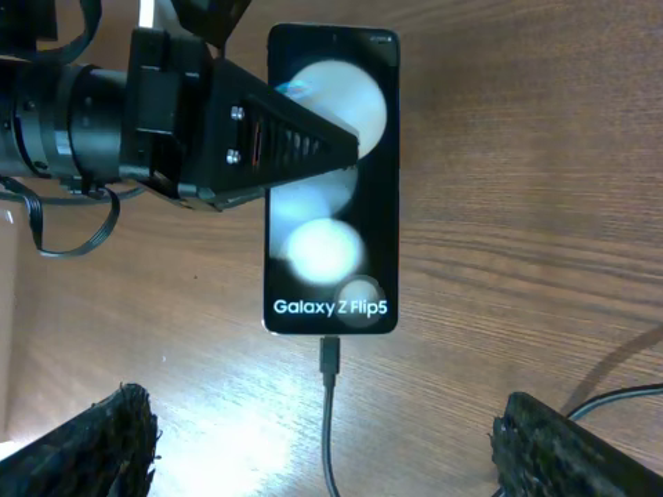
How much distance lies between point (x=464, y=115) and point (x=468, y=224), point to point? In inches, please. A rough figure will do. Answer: Close to 3 inches.
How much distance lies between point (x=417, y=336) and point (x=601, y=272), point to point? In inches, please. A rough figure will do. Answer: Close to 5 inches.
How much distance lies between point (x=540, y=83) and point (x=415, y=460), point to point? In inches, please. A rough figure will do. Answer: Close to 10 inches.
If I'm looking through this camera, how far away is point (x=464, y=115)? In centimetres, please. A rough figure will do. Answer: Point (x=464, y=115) sits about 28 centimetres away.
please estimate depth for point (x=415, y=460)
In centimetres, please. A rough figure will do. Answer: That's 29 centimetres.
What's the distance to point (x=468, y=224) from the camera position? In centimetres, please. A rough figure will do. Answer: Depth: 28 centimetres.
